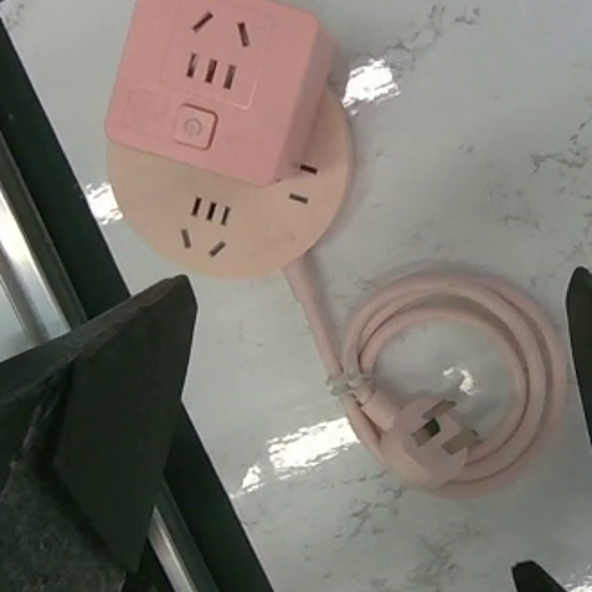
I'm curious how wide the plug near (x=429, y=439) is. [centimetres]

3.7 cm

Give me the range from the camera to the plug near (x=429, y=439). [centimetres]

30.6 cm

